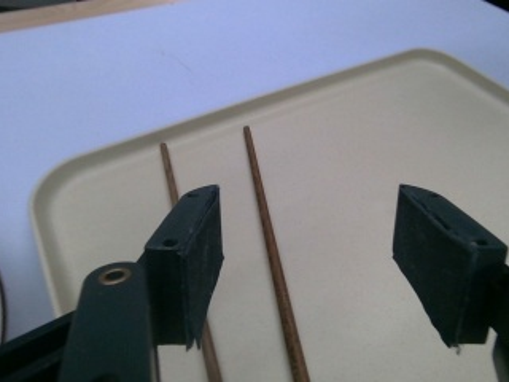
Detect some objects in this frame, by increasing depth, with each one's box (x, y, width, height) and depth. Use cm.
brown wooden chopstick: [159, 143, 64, 239]; 15.8 cm
brown wooden chopstick: [243, 126, 67, 256]; 16.2 cm

